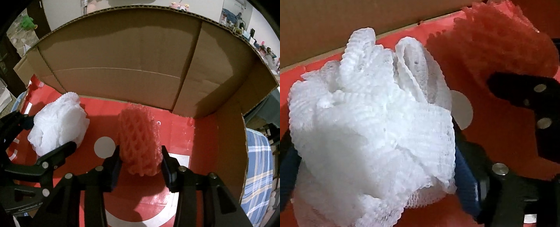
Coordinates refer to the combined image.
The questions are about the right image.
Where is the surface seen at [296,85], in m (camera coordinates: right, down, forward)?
(-0.059, -0.012, 0.104)

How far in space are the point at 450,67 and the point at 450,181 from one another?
0.105m

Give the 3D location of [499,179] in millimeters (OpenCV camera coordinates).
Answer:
(30, 25, 83)

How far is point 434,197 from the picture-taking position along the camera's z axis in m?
0.104

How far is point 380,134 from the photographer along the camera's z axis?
8.8 cm

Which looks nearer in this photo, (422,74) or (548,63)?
(422,74)

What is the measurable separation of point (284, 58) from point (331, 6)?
5.8cm

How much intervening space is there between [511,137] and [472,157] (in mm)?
90

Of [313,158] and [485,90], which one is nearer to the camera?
[313,158]

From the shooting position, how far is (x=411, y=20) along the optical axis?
0.187 m

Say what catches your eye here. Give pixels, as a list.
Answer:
- pink net (502,44)
- white mesh bath sponge (375,129)

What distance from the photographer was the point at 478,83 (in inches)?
6.61

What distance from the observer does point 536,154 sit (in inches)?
6.66

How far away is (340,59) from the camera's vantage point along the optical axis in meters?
0.171

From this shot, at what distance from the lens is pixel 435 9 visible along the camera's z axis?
18.7 centimetres

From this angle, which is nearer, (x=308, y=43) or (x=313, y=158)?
(x=313, y=158)

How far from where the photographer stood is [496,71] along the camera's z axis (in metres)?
0.154

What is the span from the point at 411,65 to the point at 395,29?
3.52 inches
